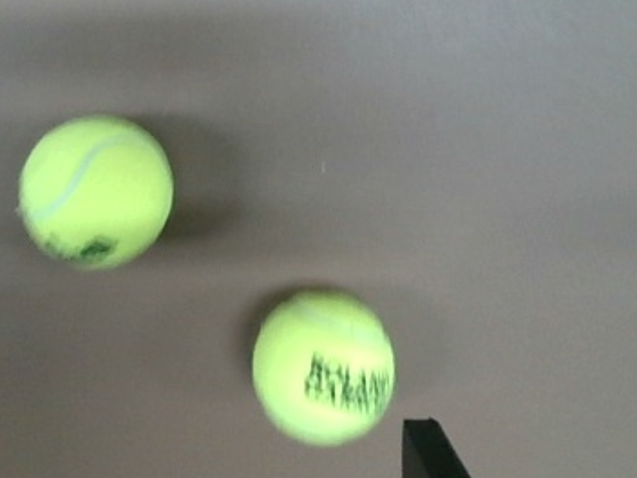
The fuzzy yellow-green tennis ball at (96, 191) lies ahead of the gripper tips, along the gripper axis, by 14.0 cm.
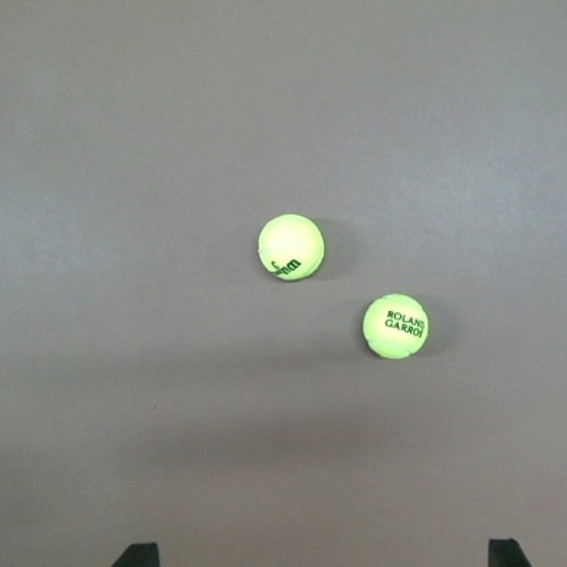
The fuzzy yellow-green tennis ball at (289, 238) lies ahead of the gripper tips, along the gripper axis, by 41.5 cm.
